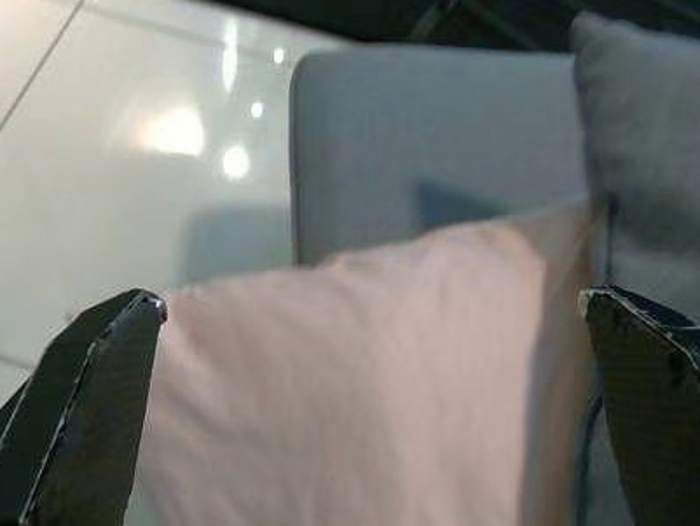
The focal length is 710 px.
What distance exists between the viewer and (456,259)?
0.405 m

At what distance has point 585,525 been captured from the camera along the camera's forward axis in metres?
0.284

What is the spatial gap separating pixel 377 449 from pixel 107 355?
268 mm

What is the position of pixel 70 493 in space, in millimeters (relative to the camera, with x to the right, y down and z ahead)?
(-30, 24, 76)

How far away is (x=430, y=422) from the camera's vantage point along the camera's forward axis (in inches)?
13.46

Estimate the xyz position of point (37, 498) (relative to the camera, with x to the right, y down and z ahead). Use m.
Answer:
(-0.030, 0.023, 0.068)

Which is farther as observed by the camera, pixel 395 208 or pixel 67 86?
pixel 67 86

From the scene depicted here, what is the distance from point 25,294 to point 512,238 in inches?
27.10

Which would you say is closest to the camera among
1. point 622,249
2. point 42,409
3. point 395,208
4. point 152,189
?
point 42,409

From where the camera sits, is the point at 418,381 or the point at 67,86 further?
the point at 67,86

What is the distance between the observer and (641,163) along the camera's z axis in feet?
1.161

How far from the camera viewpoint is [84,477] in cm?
8.0

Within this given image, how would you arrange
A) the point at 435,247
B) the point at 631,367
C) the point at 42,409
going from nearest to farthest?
1. the point at 42,409
2. the point at 631,367
3. the point at 435,247

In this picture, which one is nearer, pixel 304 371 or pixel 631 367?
pixel 631 367

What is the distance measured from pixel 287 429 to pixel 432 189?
0.275 m

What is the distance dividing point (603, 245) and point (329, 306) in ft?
0.472

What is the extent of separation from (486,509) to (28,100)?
94.0 cm

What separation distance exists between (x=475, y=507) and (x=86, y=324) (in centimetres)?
26.6

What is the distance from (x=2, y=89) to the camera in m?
1.023

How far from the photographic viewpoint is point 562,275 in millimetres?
386

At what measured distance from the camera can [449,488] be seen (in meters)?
0.328

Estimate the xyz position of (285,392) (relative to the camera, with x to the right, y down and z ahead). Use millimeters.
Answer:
(-33, 66, 368)

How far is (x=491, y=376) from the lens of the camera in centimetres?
35.1
